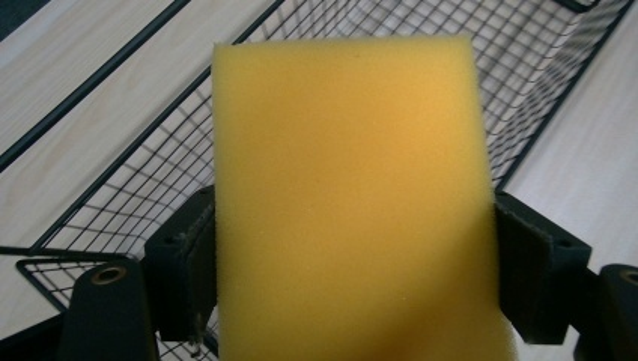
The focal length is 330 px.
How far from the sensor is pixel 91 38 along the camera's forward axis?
0.260 m

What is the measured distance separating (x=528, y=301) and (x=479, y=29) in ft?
0.810

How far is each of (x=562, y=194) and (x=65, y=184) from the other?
35.1 centimetres

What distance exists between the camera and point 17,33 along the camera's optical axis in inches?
10.30

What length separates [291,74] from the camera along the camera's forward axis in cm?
8.1

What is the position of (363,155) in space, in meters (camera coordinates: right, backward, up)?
(0.011, -0.079, 0.006)

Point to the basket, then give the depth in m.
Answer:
(151,196), 0.229 m

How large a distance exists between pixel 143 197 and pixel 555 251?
0.744 feet

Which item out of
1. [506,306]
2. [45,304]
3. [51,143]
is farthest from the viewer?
[51,143]

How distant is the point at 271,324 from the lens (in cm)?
7.5

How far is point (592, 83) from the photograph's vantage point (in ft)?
0.796

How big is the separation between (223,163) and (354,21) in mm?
223

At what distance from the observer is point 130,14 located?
0.264 meters

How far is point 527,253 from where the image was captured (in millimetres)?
72

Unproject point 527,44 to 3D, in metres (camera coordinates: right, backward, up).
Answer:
(0.161, -0.251, 0.106)

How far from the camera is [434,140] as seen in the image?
3.17 inches

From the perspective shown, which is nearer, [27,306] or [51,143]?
[27,306]

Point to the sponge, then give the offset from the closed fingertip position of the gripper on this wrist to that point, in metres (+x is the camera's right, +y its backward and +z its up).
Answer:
(354, 203), offset (-0.001, 0.035, 0.002)

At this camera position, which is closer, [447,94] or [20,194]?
[447,94]
